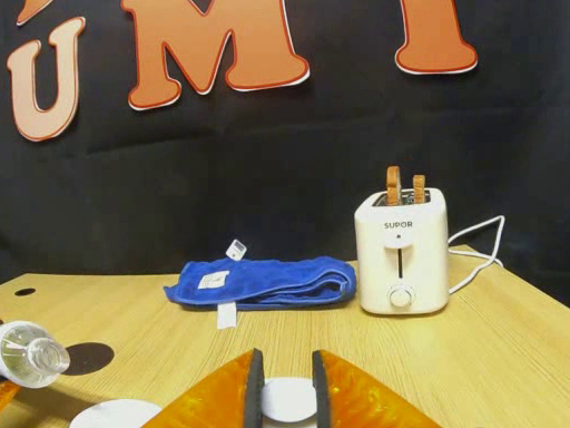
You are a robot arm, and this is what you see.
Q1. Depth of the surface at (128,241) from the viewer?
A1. 27.8 inches

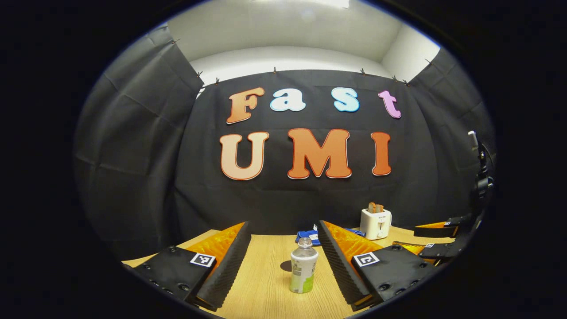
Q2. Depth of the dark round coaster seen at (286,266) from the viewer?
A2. 15.4 inches

